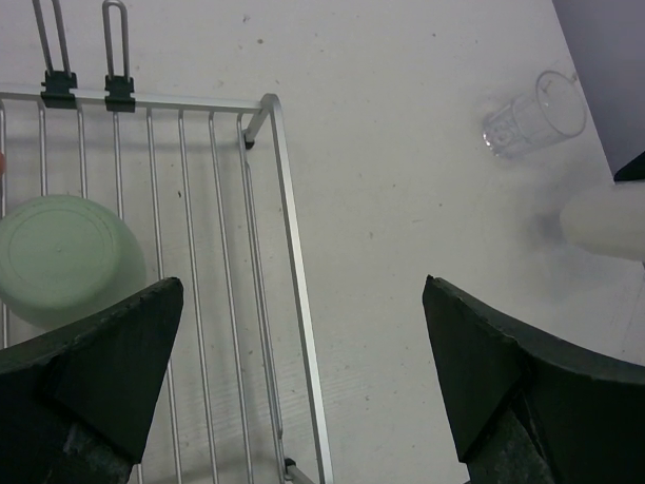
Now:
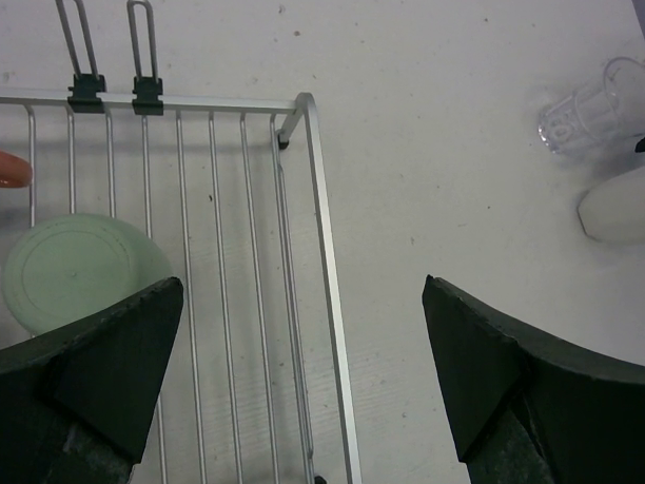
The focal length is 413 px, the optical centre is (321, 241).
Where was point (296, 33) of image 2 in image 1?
[260, 41]
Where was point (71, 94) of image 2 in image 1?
[44, 89]
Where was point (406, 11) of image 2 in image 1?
[362, 24]
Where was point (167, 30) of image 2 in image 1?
[134, 33]
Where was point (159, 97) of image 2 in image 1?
[131, 94]
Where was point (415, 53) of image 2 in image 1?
[371, 62]
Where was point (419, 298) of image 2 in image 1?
[379, 289]
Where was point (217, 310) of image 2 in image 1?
[187, 301]
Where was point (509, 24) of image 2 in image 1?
[455, 40]
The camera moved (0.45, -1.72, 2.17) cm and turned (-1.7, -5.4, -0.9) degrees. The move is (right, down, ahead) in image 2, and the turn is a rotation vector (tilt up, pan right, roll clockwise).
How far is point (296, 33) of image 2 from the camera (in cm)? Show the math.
In image 1: (260, 41)
Lens distortion: small
With the camera's turn undone = (260, 41) rotated by (1.7, 5.4, 0.9) degrees = (302, 27)
Shift in x = 302 - 296 = 6 px, too small to triangulate
Depth by eye ≈ 40.2 cm
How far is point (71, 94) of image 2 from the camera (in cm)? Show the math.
In image 1: (44, 89)
Lens distortion: small
With the camera's turn undone = (44, 89) rotated by (1.7, 5.4, 0.9) degrees = (97, 80)
Shift in x = 97 - 71 = 26 px
Pixels from centre = 97 - 321 = -224 px
Depth = (focal length * move right - pixels from centre * move ahead) / shift = (413 * 0.45 - (-224) * 2.17) / 26 = (185.85 - (-486.08)) / 26 = 671.93 / 26 = 25.8 cm
